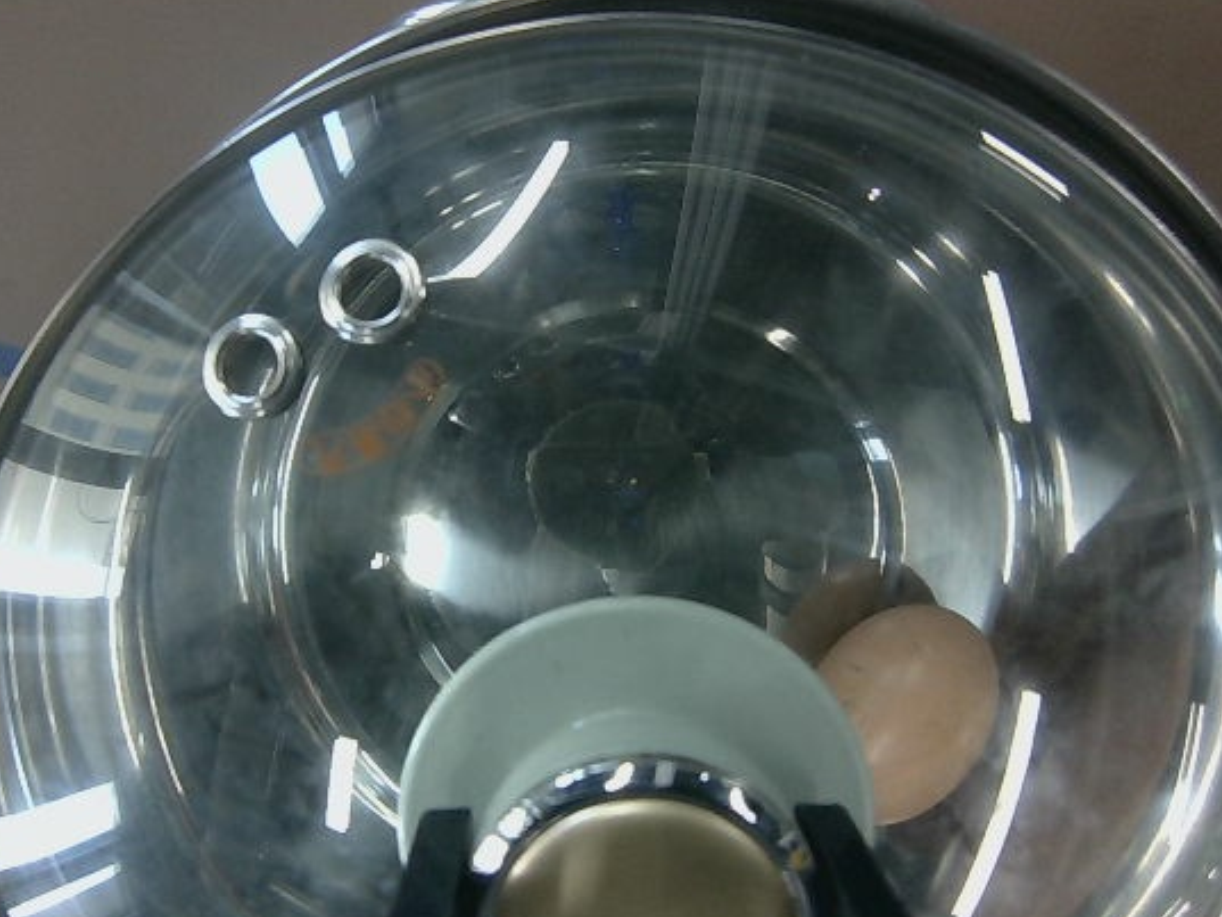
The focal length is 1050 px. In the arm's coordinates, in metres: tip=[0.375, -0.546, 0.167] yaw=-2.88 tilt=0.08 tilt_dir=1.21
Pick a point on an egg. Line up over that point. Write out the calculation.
Egg: pixel (913, 672)
Spot straight below the gripper: (631, 866)
Error right in the image ≈ 0.071 m
Error up in the image ≈ -0.005 m (as if seen from straight overhead; perspective puts the point's pixel above the landing spot)
Image right, in the arm's axes = (cos(yaw), sin(yaw)) = (cos(-2.88), sin(-2.88)) = (-0.966, -0.259)
Image up, in the arm's axes = (-sin(yaw), cos(yaw)) = (0.259, -0.966)
Move = error right · image right + error up · image up = 0.071 · (-0.966, -0.259) + (-0.005) · (0.259, -0.966) = (-0.070, -0.014) m
Target = tip + move = (0.375, -0.546) + (-0.070, -0.014) = (0.305, -0.560) m
Distance to move = √((-0.070)² + (-0.014)²) = 0.071 m
Lined up already (within 0.02 m)? 0.071 ≥ 0.02, so no
